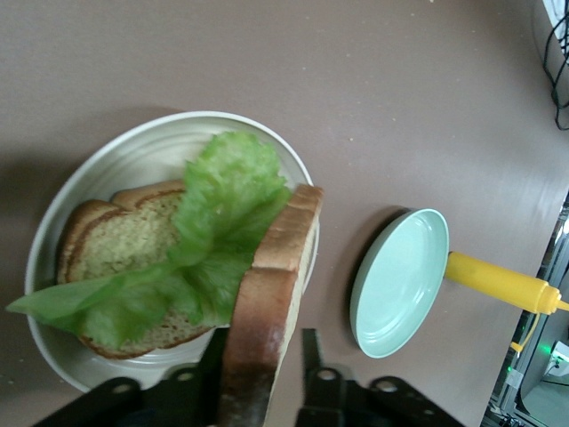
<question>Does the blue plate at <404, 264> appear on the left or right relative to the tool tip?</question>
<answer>Right, judging by the image.</answer>
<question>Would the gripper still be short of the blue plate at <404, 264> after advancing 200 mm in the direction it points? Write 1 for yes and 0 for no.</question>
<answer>1</answer>
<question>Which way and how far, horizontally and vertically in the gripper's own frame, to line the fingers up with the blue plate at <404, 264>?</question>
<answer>Move the gripper 166 mm to the right and 27 mm down.</answer>
